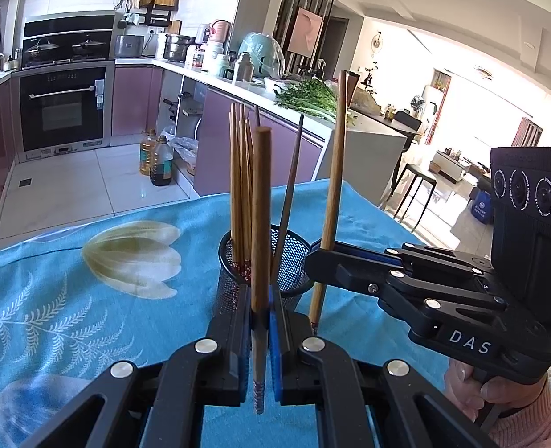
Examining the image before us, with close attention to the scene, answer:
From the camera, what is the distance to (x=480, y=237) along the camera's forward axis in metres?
2.812

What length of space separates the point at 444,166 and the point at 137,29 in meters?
4.717

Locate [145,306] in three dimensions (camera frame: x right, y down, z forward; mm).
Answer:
(-136, 88, 258)

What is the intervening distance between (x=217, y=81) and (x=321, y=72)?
1.778 meters

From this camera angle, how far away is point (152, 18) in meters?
1.917

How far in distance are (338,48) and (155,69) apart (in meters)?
3.137

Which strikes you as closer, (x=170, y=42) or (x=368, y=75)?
(x=170, y=42)

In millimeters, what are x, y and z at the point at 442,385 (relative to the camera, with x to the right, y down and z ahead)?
(215, 201, 253)

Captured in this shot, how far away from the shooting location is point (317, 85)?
0.912m

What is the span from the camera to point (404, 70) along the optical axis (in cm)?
444.8

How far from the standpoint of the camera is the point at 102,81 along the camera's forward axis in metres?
1.642

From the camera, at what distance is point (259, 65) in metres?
1.529

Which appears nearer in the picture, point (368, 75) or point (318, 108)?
point (318, 108)

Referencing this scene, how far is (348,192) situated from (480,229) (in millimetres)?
3600

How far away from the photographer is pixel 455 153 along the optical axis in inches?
162.20

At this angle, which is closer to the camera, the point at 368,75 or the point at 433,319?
the point at 433,319

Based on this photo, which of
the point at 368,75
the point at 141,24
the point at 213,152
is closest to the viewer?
the point at 213,152

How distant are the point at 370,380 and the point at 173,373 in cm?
5.8

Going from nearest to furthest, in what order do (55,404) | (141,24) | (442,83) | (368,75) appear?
(55,404) → (141,24) → (368,75) → (442,83)

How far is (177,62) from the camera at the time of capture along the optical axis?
169.3 cm

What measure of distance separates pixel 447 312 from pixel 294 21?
3.907m

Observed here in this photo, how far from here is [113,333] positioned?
0.218 metres

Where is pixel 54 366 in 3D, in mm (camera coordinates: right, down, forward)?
(-198, 132, 162)
